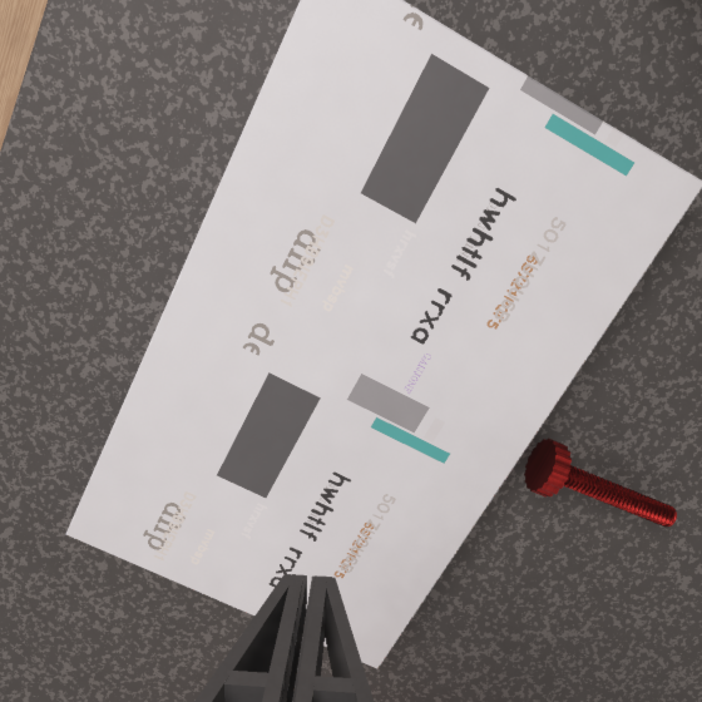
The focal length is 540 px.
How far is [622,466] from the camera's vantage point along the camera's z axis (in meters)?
0.247

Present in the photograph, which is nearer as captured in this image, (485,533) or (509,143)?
(509,143)

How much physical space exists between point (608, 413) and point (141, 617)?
0.244 metres

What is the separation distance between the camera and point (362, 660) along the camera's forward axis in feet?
0.827

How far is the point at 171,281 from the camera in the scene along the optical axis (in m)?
0.226

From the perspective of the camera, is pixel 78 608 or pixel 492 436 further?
pixel 78 608

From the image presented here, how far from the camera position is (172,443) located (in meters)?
0.223

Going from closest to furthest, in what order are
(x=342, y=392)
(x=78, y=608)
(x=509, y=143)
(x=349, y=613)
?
(x=509, y=143)
(x=342, y=392)
(x=349, y=613)
(x=78, y=608)

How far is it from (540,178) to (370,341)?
0.279ft

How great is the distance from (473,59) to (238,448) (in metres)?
0.168

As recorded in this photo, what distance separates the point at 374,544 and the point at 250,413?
3.12 inches

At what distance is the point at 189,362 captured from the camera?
0.213 meters

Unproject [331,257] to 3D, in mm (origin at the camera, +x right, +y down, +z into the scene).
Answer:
(-7, -35, 202)

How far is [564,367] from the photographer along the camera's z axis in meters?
0.213

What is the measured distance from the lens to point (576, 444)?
244 millimetres

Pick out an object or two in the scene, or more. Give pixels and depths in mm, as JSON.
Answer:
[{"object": "box", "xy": [372, 317], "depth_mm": 208}, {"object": "bolt", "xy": [557, 473], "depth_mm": 222}]

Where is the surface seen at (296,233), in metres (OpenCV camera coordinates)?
(-0.020, -0.043, 0.200)

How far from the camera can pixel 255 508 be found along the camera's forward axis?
0.231 m
